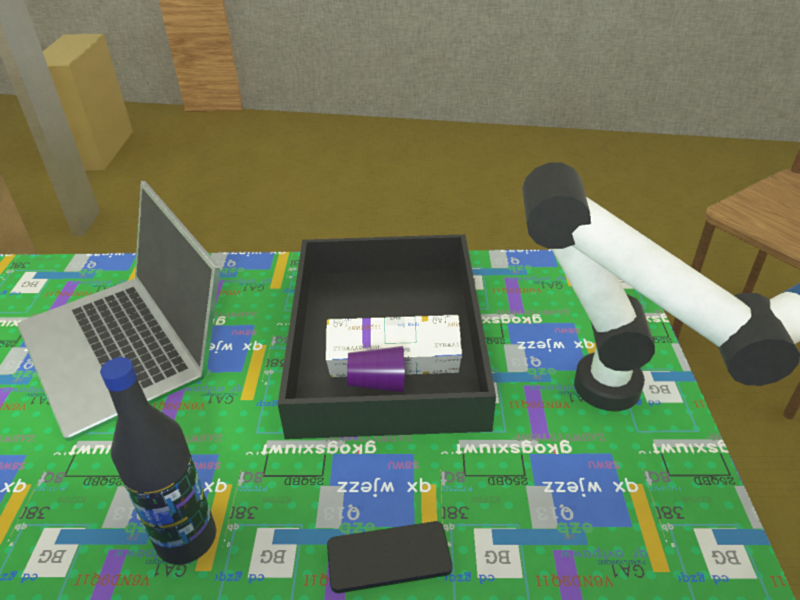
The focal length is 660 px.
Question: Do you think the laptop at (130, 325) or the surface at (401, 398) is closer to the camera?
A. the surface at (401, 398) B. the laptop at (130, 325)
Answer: A

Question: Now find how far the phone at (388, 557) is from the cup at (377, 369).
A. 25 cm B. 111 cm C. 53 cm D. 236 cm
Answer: A

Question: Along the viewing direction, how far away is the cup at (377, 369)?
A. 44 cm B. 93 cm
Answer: B

